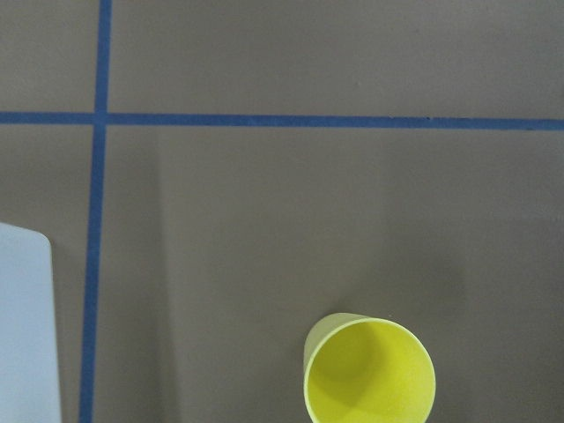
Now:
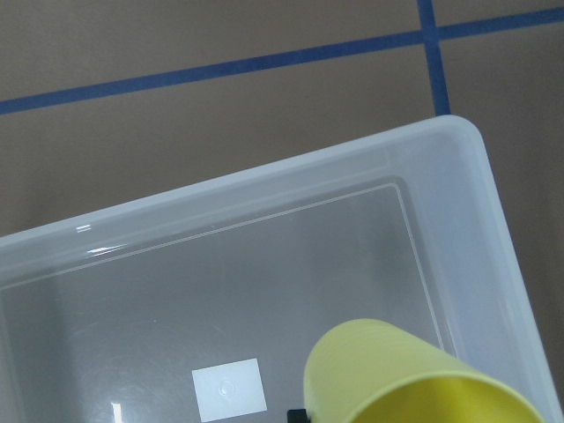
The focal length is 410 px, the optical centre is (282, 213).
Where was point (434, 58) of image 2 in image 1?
[99, 138]
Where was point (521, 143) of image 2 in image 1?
[156, 222]
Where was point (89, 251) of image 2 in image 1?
out of view
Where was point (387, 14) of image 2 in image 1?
[67, 94]
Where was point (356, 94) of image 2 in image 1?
[25, 157]
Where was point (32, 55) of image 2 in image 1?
out of view
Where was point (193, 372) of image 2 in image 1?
out of view
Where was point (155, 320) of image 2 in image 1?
out of view
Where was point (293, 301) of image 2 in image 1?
out of view
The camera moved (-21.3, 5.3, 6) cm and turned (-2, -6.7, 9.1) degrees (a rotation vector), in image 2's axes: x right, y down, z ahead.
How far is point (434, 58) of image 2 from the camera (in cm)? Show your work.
Same point in image 1: (99, 138)
Lens distortion: small
Corrected for the turn = (99, 138) rotated by (2, 6.7, -9.1) degrees = (143, 152)
Shift in x = 143 - 434 = -291 px
Pixels from centre = 143 - 282 = -139 px
Depth = (focal length * move right - pixels from centre * move ahead) / shift = (410 * (-21.3) - (-139) * 6) / (-291) = (-8733 - (-834)) / (-291) = -7899 / (-291) = 27.1 cm
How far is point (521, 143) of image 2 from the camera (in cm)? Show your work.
Same point in image 1: (156, 222)
Lens distortion: small
Corrected for the turn = (156, 222) rotated by (2, 6.7, -9.1) degrees = (209, 223)
Shift in x = 209 - 521 = -312 px
Pixels from centre = 209 - 282 = -73 px
Depth = (focal length * move right - pixels from centre * move ahead) / shift = (410 * (-21.3) - (-73) * 6) / (-312) = (-8733 - (-438)) / (-312) = -8295 / (-312) = 26.6 cm
